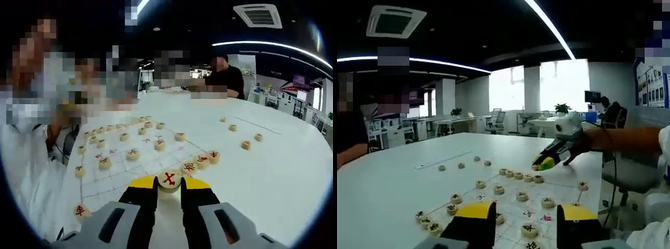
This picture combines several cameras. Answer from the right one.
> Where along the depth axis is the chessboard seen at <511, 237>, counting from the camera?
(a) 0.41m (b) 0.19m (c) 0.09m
b
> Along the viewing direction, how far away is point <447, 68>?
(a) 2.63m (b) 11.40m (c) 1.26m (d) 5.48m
d
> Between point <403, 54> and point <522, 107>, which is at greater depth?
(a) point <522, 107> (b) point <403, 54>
a
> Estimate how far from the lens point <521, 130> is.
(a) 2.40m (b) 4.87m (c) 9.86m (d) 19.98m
b
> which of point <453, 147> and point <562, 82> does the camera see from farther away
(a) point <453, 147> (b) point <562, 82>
b
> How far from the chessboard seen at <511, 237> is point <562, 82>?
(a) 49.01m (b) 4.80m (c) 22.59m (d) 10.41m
b
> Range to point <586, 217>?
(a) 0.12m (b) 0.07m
b
